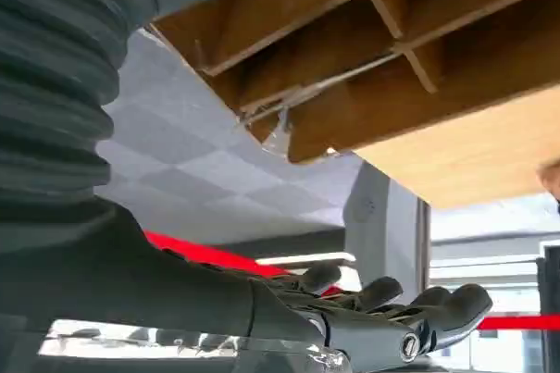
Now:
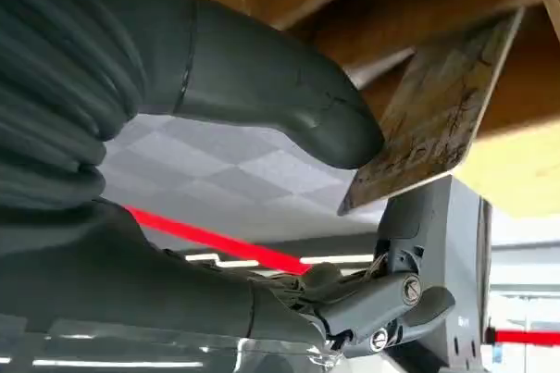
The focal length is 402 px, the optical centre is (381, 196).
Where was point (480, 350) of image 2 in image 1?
hidden
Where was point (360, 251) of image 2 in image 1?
[307, 251]
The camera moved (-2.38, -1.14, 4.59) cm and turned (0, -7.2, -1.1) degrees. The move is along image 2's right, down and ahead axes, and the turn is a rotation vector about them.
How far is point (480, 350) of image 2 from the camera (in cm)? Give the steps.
Same point in image 1: hidden, so can't triangulate
Depth ≈ 129.2 cm
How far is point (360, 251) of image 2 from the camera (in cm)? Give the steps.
Same point in image 1: (307, 251)
Lens distortion: small
Without the rotation = (307, 251) rotated by (0, 7.2, 1.1) degrees = (357, 249)
Disparity in x = 357 − 360 = -3 px, too small to triangulate
Depth ≈ 377.0 cm
